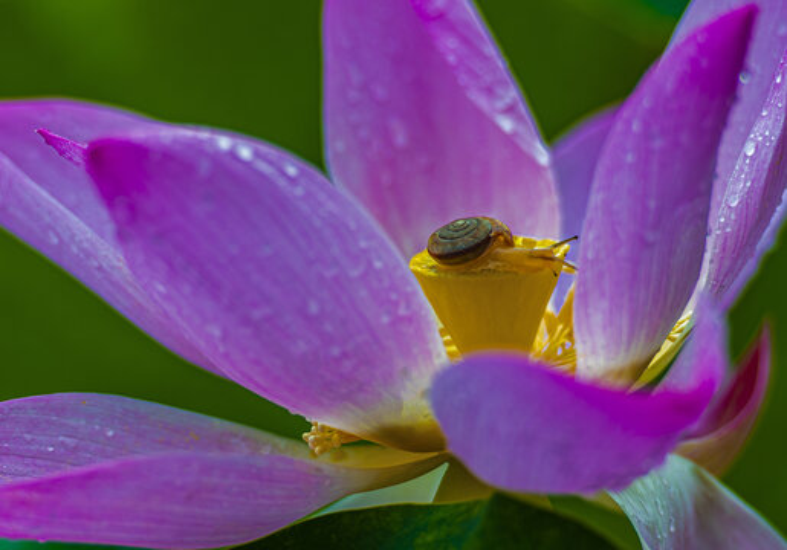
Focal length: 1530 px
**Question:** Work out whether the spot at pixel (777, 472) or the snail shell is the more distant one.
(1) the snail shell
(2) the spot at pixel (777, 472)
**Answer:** (2) the spot at pixel (777, 472)

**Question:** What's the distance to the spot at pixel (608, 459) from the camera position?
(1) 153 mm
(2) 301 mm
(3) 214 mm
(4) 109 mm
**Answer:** (3) 214 mm

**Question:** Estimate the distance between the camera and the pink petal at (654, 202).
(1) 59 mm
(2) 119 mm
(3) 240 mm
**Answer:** (3) 240 mm

